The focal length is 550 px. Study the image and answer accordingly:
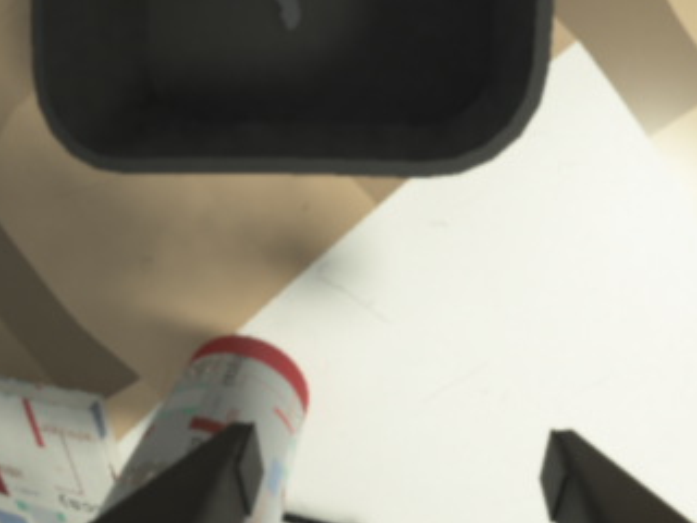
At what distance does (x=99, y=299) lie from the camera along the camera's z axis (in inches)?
8.68

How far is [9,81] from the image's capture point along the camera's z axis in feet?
0.619

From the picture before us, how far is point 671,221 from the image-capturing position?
181mm

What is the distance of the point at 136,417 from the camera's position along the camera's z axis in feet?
0.797

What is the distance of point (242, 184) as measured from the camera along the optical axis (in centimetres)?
19.5

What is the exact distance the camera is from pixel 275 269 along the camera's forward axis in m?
0.206

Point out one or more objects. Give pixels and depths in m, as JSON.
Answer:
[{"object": "book", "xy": [16, 465], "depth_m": 0.252}]

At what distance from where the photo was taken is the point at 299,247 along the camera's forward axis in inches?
7.94

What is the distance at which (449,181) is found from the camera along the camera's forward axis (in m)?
0.186
